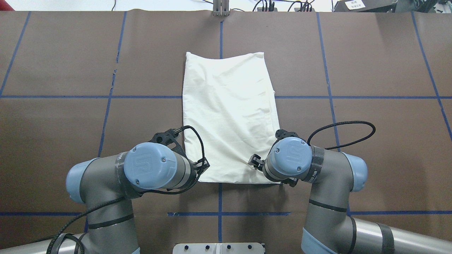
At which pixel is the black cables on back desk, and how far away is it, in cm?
(266, 4), 113.8 cm
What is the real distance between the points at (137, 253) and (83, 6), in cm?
122.1
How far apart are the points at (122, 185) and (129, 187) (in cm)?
1.2
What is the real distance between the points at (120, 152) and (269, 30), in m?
0.740
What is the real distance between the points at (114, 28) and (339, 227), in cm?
104.6
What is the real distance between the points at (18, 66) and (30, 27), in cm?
18.8
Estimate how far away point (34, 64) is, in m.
0.936
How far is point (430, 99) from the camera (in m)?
0.902
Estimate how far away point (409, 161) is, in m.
0.823
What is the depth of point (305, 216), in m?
0.758
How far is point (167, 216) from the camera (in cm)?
75.5
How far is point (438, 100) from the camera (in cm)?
90.2
